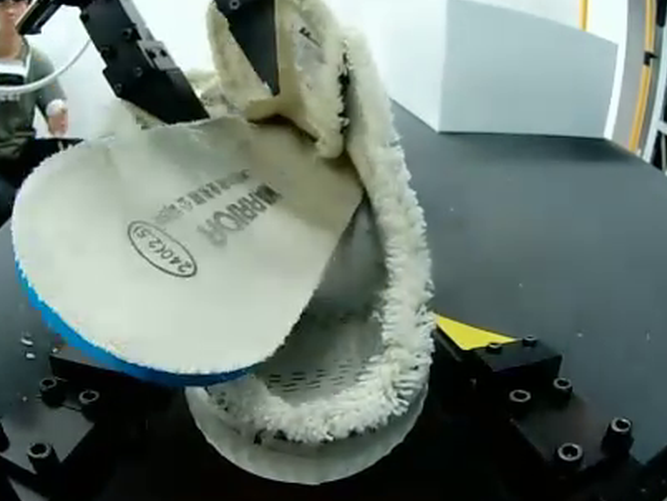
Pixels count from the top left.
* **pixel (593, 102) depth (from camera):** 34.0 cm.
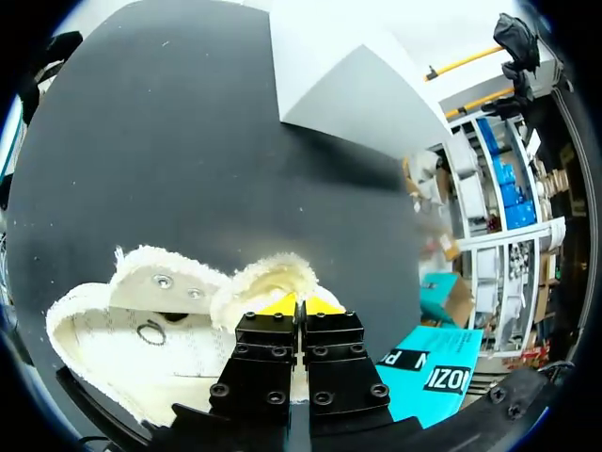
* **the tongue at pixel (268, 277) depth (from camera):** 11.2 cm.
